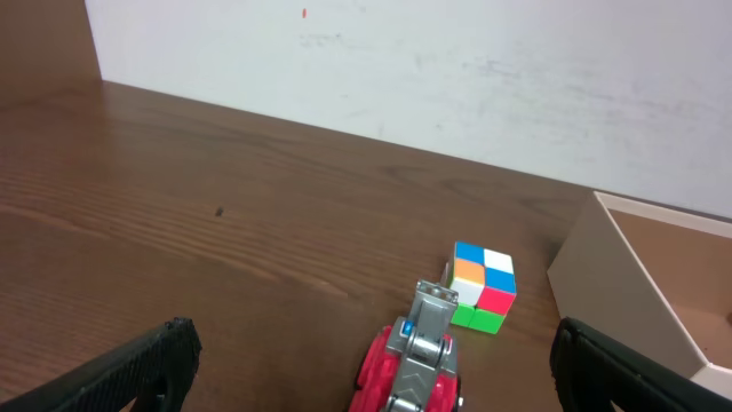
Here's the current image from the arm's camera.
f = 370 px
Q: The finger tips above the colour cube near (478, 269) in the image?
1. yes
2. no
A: 2. no
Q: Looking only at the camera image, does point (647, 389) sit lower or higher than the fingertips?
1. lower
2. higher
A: 1. lower
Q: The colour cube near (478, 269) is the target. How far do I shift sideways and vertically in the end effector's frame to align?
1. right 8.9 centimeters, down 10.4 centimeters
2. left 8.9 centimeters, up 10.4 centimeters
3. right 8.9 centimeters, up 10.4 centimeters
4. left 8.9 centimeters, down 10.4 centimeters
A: 1. right 8.9 centimeters, down 10.4 centimeters
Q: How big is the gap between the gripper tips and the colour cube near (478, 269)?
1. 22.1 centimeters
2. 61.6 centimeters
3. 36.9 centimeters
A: 1. 22.1 centimeters
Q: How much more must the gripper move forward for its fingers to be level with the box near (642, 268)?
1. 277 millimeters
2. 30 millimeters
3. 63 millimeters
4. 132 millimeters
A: 4. 132 millimeters
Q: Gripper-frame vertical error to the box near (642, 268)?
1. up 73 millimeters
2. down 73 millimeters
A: 2. down 73 millimeters
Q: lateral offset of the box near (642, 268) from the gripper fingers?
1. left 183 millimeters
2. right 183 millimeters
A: 2. right 183 millimeters
